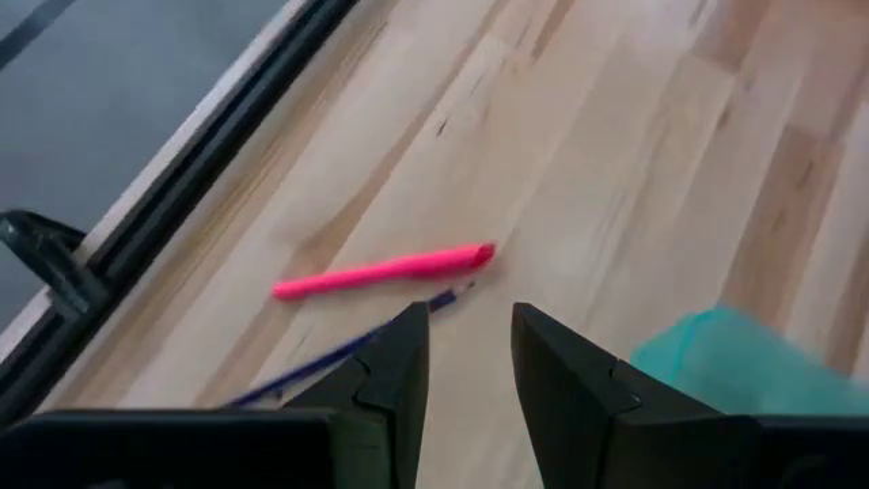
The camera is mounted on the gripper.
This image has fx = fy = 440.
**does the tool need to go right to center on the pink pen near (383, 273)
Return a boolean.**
false

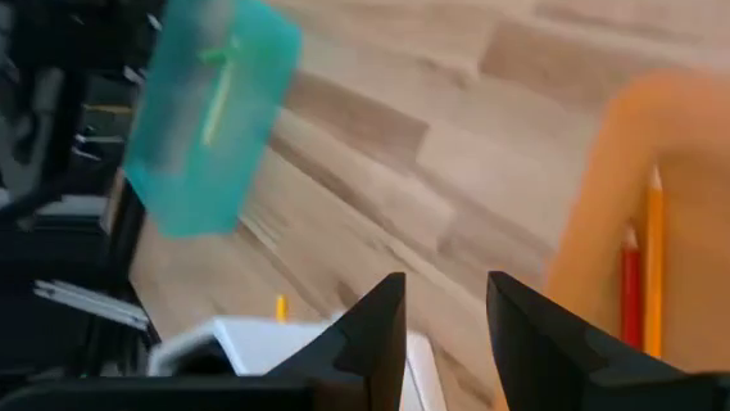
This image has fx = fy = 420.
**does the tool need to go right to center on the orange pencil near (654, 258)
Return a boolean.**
true

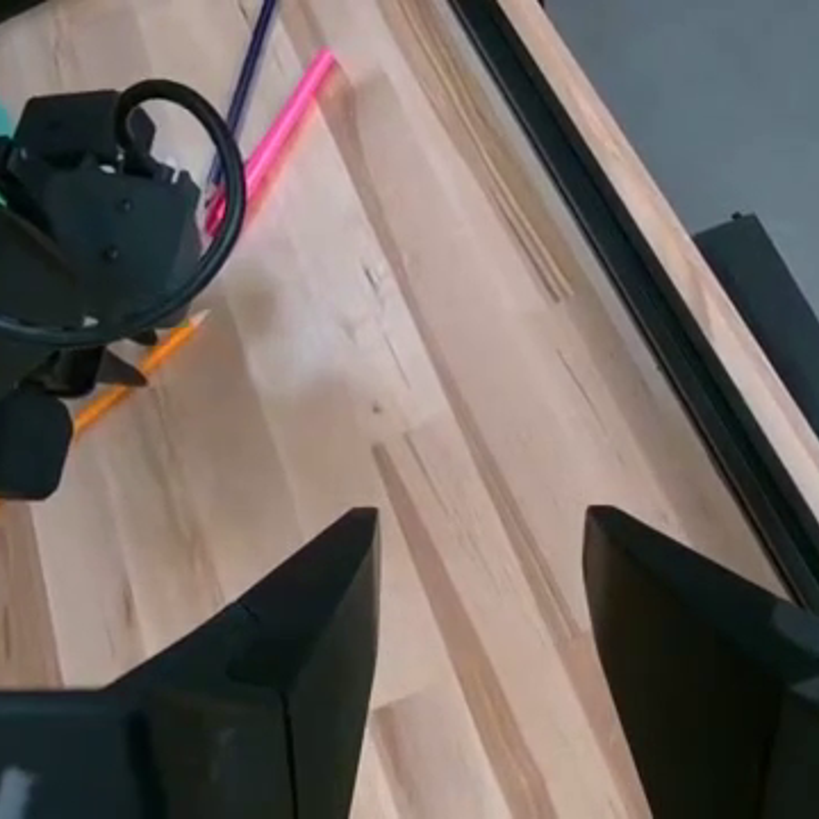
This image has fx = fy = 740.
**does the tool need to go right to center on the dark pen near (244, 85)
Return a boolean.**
false

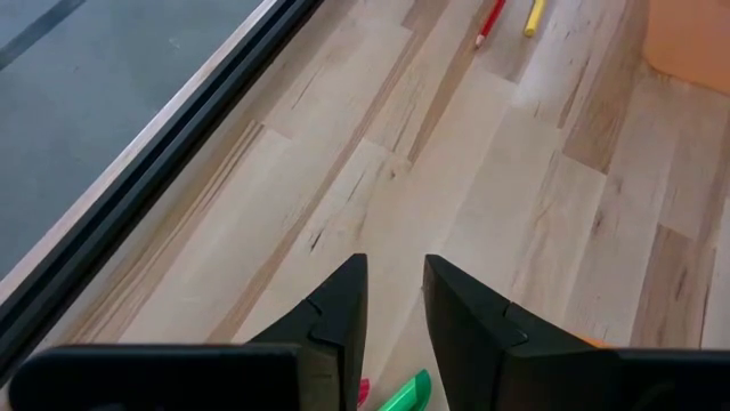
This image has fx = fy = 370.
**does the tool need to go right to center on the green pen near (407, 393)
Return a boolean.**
true

